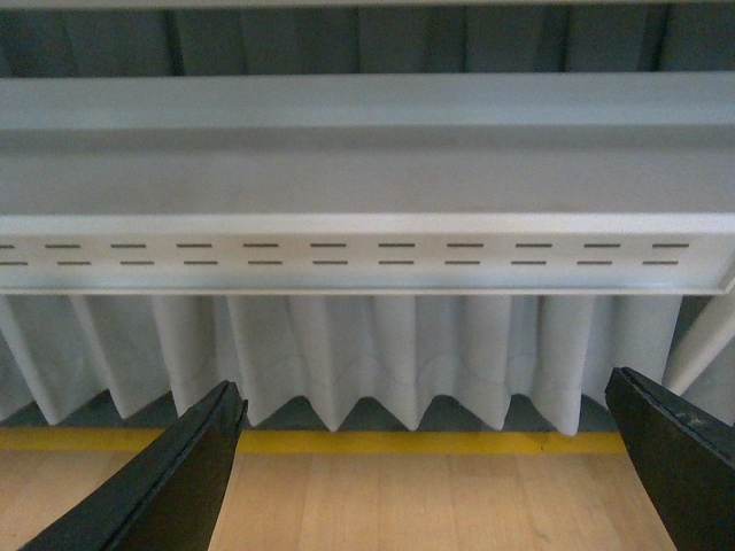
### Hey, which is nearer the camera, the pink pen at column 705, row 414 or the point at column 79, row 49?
not in the image

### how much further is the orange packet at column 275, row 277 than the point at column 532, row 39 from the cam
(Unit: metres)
no orange packet in this image

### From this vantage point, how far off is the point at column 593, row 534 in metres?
0.650

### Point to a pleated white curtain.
column 368, row 356

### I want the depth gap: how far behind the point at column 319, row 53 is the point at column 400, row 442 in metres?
0.162

